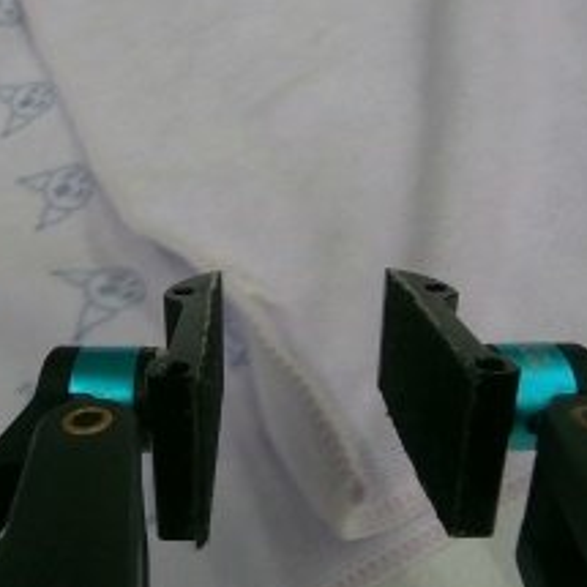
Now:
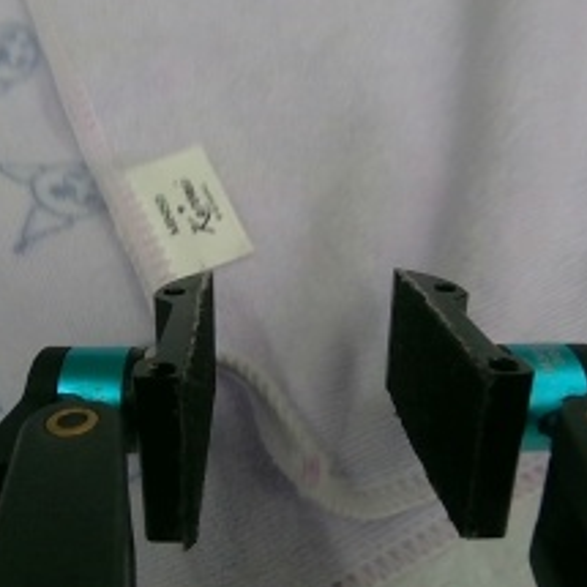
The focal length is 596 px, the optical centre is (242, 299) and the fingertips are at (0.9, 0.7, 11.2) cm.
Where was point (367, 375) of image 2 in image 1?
[361, 405]
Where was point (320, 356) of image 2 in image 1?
[321, 386]
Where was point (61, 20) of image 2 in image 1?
[110, 159]
